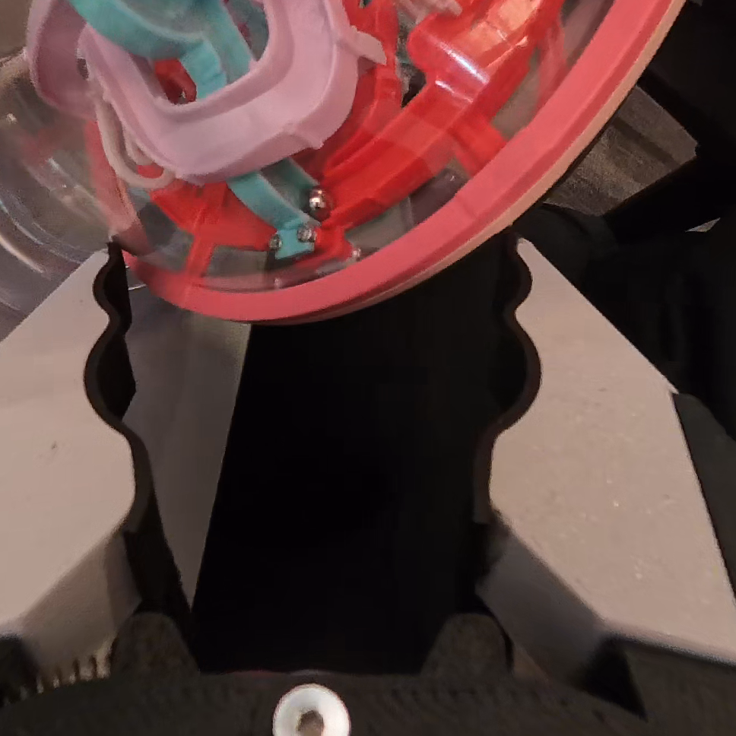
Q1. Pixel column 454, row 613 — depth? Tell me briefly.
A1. The camera is separated from pixel column 454, row 613 by 11.6 in.

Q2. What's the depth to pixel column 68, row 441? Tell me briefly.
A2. From the lens, pixel column 68, row 441 is about 3.1 in away.

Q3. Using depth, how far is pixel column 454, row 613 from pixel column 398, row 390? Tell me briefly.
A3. Pixel column 454, row 613 and pixel column 398, row 390 sit about 4.0 in from each other.

